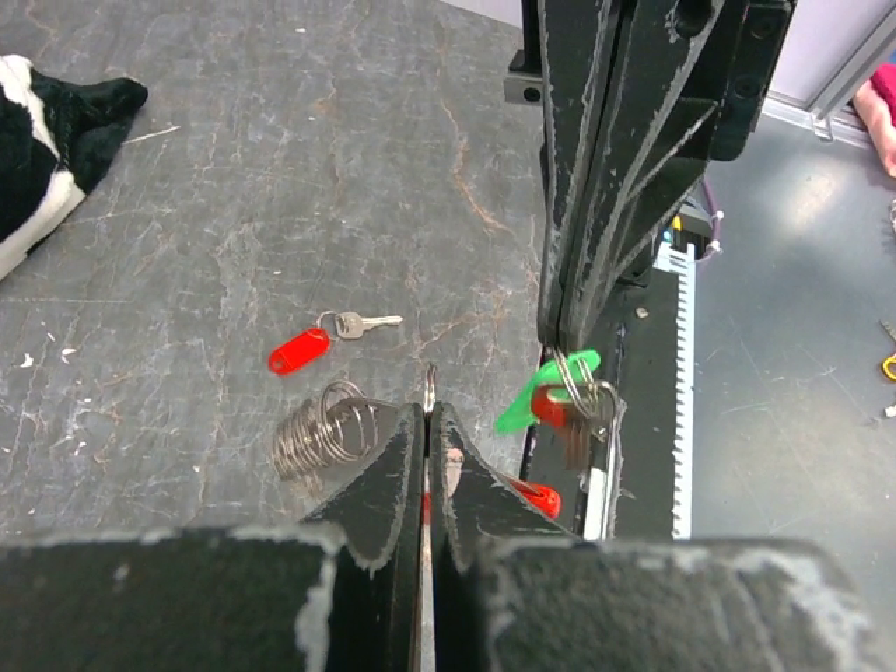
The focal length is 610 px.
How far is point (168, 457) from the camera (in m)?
0.395
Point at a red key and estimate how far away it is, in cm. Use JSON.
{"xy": [304, 349], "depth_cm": 45.0}
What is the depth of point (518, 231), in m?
0.562
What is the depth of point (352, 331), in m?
0.470
